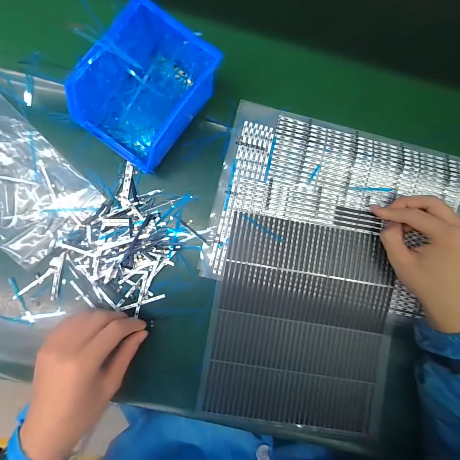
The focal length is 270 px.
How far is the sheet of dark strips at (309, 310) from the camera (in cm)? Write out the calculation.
Edges: (315, 224), (283, 423)
Actual size ≈ 25.4 cm
Size in the image = √((315 - 283)² + (423 - 224)²) = 202 px
Depth = focal length × actual size / size in the image = 270 × 25.4 / 202 = 34.0 cm
